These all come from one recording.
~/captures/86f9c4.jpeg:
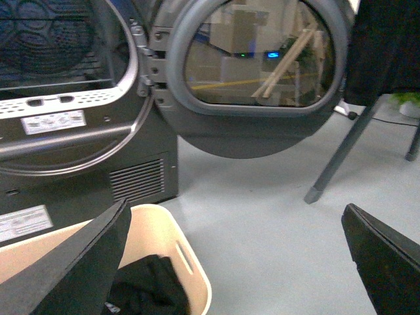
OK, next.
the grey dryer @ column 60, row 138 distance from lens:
0.615 m.
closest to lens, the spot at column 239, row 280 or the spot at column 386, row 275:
The spot at column 386, row 275.
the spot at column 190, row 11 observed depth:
0.515 m.
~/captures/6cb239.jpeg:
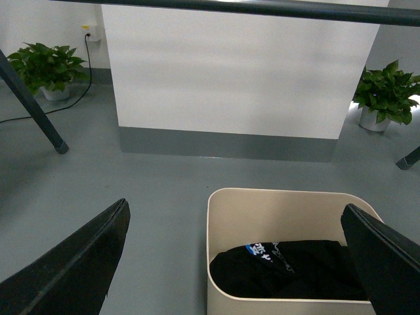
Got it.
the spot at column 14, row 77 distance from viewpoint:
0.814 m.
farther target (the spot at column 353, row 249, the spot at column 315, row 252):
The spot at column 315, row 252.
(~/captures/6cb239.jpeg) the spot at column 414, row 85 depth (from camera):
1.281 m.
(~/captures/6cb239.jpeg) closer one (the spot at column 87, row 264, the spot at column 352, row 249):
The spot at column 87, row 264.
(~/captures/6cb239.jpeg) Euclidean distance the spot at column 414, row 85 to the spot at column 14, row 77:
1.691 m.
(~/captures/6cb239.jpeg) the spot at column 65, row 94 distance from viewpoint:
1.513 m.
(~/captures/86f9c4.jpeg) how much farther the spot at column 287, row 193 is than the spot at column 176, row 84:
0.389 m.
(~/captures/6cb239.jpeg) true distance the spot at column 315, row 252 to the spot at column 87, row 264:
0.653 m.
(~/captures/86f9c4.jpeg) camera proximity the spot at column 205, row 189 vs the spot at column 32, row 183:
The spot at column 32, row 183.
